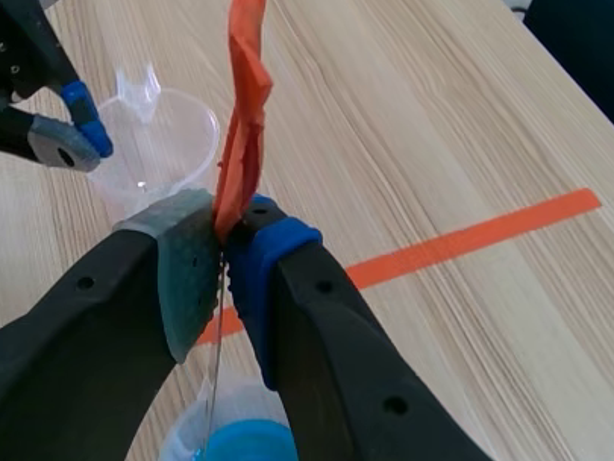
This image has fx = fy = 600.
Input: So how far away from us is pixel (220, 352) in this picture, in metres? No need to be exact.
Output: ~0.41 m
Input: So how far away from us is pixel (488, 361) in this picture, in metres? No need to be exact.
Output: ~0.41 m
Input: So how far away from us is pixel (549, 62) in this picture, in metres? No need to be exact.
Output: ~0.56 m
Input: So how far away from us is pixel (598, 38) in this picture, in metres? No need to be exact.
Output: ~0.65 m
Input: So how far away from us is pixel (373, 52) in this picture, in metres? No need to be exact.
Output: ~0.56 m
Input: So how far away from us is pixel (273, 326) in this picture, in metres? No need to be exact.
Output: ~0.10 m
